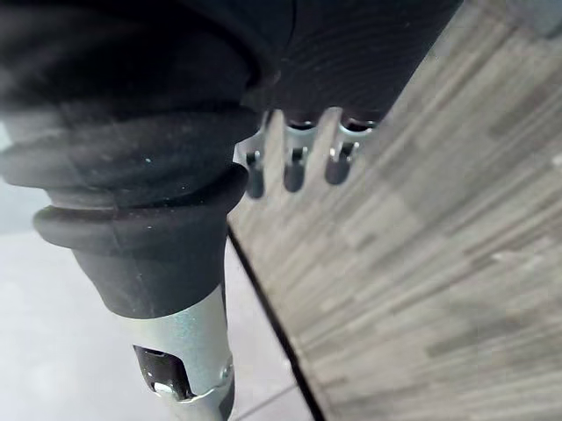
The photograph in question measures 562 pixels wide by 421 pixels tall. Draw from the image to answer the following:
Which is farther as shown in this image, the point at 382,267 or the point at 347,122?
the point at 382,267

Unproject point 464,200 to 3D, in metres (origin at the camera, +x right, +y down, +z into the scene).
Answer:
(0.402, -0.044, 0.566)

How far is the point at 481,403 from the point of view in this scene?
0.599 metres

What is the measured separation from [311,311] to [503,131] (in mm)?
784

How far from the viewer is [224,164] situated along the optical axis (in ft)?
0.204

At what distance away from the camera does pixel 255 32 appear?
4.5cm

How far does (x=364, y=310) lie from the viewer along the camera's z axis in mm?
816

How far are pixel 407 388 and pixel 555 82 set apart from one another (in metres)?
0.778

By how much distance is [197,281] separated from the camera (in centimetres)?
6.4

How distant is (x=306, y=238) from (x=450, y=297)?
0.469 metres

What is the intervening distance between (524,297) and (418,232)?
0.744 ft

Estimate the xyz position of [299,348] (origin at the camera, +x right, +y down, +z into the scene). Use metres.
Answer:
(0.102, 0.533, 1.111)

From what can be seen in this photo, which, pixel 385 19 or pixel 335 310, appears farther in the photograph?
pixel 335 310

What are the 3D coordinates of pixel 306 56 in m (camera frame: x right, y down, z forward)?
(0.009, -0.046, 0.074)

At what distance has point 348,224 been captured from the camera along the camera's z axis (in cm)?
80.9

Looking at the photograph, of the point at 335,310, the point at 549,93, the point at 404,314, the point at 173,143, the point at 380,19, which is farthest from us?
the point at 335,310

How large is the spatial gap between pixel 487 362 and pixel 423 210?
1.175ft

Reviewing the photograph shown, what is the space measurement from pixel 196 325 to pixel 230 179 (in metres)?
0.038

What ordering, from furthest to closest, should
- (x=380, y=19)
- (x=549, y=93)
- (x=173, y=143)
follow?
(x=549, y=93), (x=380, y=19), (x=173, y=143)

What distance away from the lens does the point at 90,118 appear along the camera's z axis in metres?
0.041

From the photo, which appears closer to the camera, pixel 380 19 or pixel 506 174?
pixel 380 19

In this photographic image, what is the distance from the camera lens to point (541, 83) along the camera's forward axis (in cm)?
45.9

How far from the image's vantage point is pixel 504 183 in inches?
20.45
